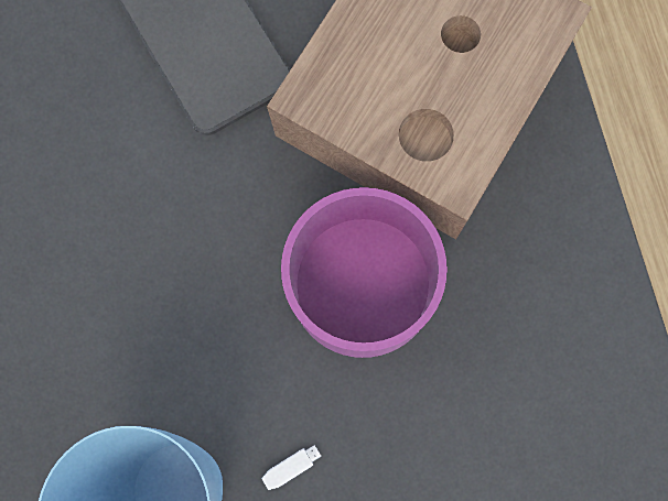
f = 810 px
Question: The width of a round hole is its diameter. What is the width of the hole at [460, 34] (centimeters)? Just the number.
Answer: 2.5

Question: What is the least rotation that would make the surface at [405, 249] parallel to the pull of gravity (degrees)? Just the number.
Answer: 90

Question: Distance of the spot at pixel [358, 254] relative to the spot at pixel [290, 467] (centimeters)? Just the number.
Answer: 14.1

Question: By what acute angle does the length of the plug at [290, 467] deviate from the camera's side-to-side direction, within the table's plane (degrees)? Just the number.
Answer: 31

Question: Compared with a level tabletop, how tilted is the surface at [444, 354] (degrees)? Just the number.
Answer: 0

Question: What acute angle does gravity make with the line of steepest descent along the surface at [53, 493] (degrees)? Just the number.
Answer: 3

